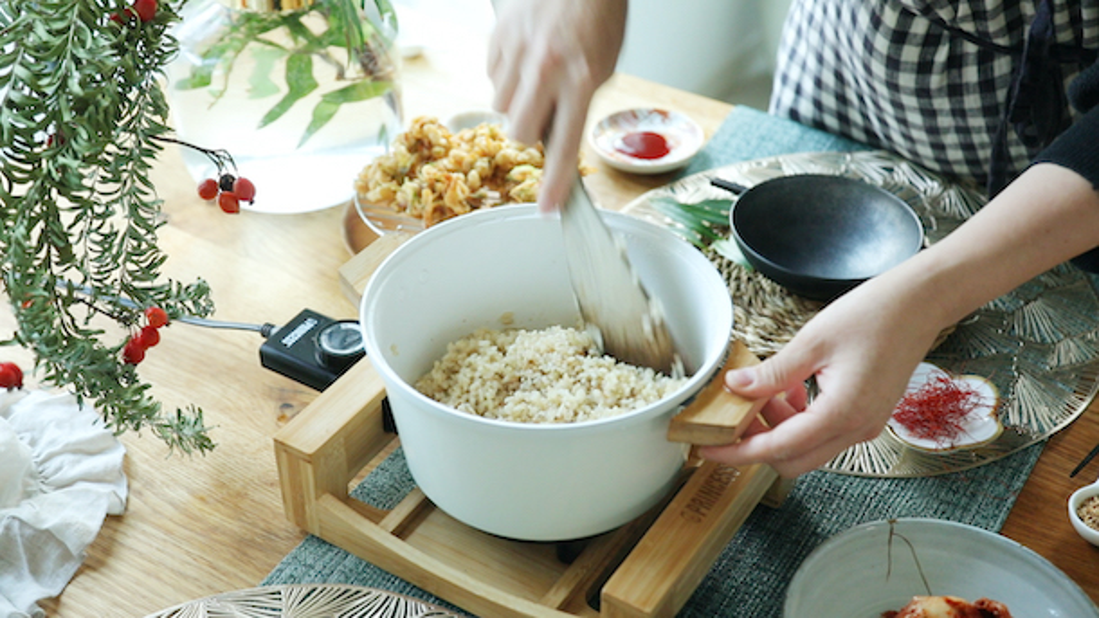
how far between the gold rimmed plate @ (968,426) and the cooked rice @ (539,377)

Around 29 cm

Please tell me how long the bowl rim @ (539,427) is.

Around 20 cm

What would the small white dish @ (647,141) measure tip to tip?

Around 10 cm

